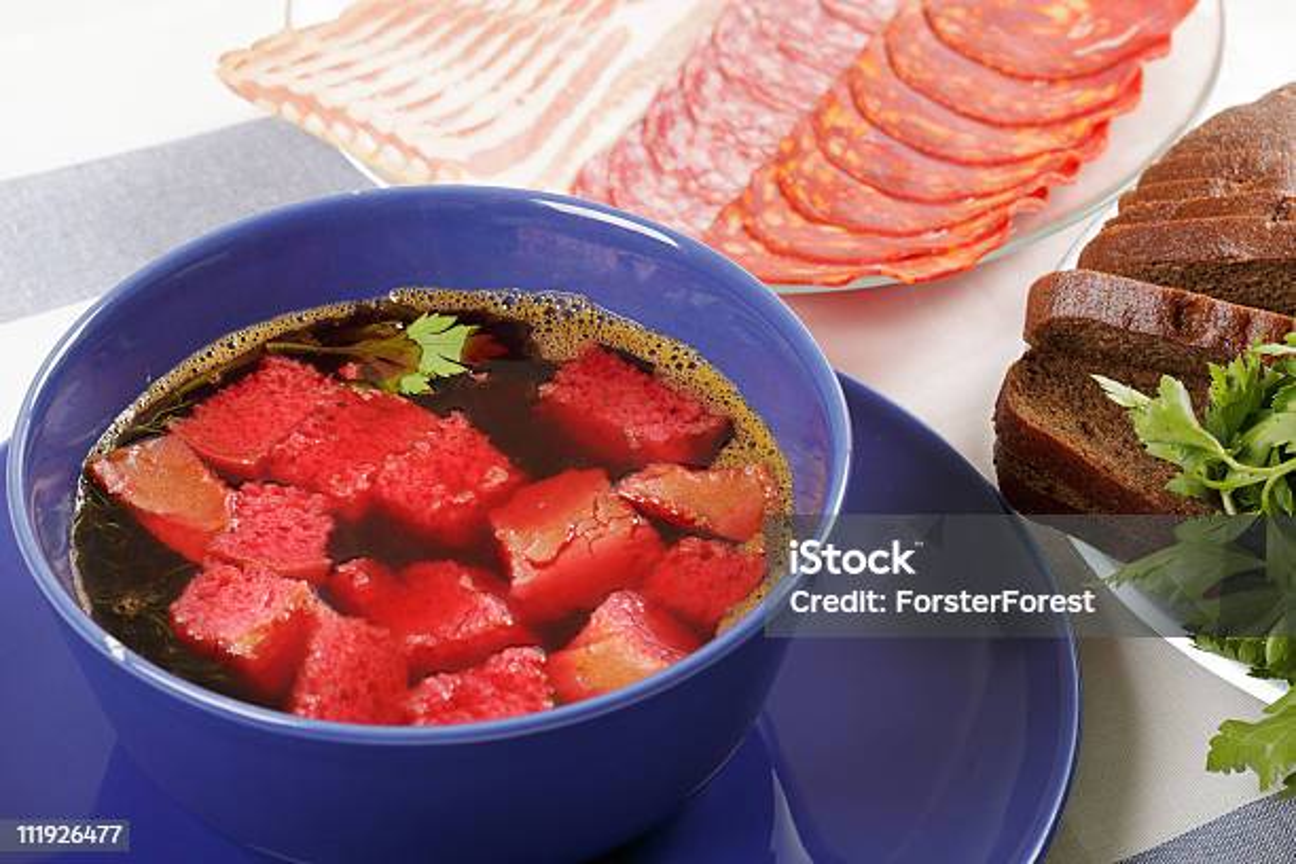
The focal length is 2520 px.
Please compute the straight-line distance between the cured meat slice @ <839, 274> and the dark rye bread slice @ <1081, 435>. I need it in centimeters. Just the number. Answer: 7.9
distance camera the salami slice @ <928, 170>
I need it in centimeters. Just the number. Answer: 70.0
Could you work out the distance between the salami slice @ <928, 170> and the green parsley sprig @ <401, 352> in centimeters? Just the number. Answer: 20.2
